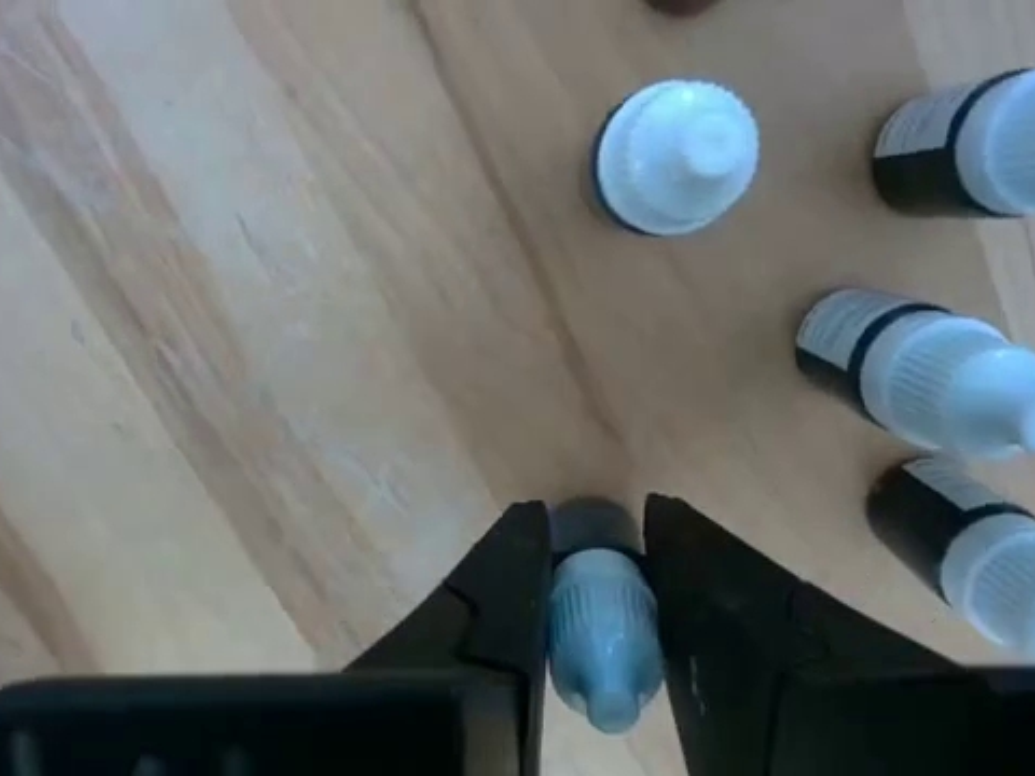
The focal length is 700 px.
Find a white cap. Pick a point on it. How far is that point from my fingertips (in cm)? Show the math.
Where the fingertips would meet: pixel (590, 518), depth: about 11.0 cm
White cap: pixel (680, 139), depth: about 7.0 cm
Ahead = object depth - fingertip depth = 7.0 - 11.0 = -4.0 cm
Right of the fingertips: about 0.5 cm
Down from the fingertips: about -4.5 cm
Straight-line distance = sqrt(ahead^2 + right^2 + down^2) = sqrt((-4.0)^2 + 0.5^2 + (-4.5)^2) = 6.0 cm
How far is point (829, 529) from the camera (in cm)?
12.8
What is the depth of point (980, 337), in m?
0.083
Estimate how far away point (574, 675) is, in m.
0.083
